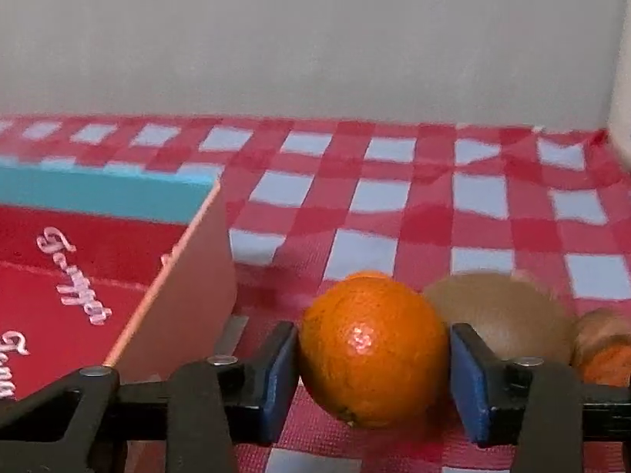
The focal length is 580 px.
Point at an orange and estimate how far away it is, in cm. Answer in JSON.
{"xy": [372, 341], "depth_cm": 13.1}
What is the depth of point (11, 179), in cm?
22.5
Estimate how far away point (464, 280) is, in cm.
19.5
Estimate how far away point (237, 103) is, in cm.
46.5
